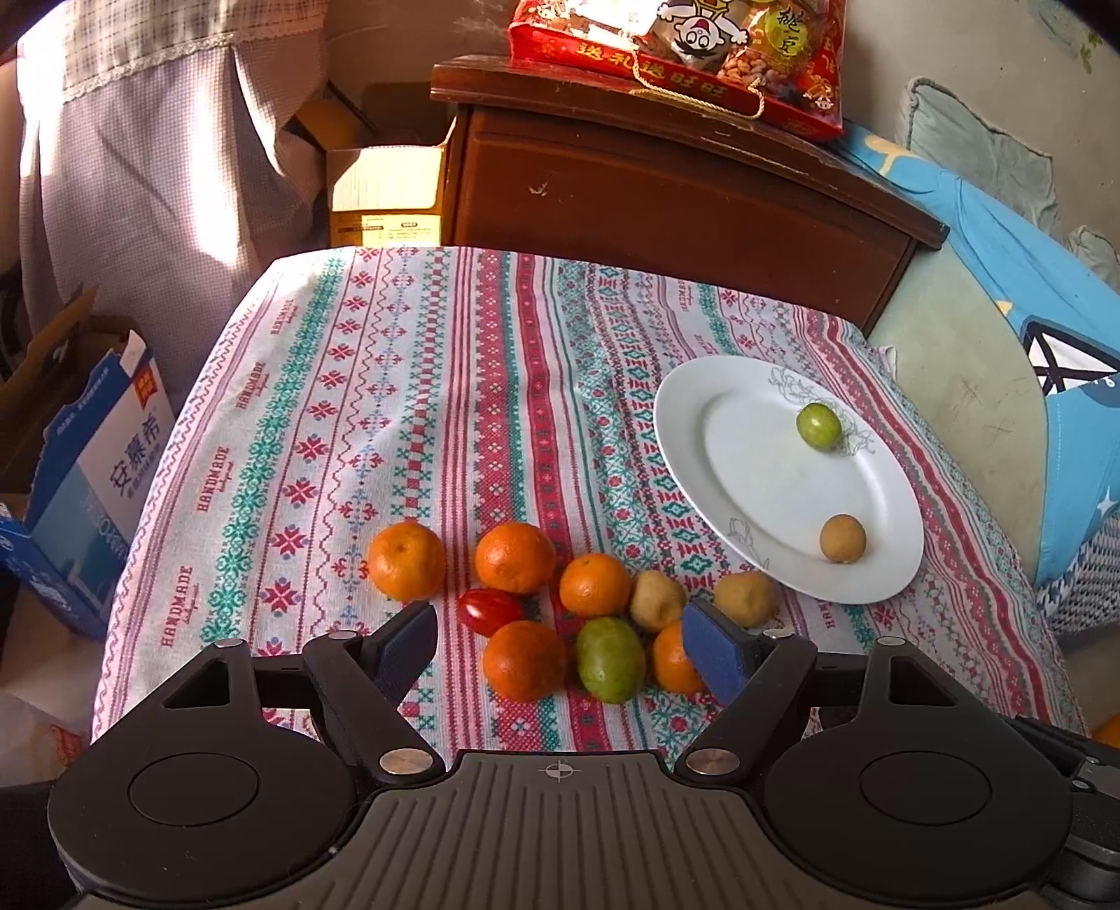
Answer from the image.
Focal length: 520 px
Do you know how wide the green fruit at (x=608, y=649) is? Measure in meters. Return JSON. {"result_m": 0.027}
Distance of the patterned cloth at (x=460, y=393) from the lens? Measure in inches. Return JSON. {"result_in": 11.6}
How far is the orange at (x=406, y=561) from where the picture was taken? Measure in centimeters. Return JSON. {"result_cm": 19.8}
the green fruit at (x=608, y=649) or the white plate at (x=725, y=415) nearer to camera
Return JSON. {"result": "green fruit"}
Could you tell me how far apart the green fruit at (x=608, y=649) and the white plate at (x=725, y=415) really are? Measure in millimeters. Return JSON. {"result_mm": 200}
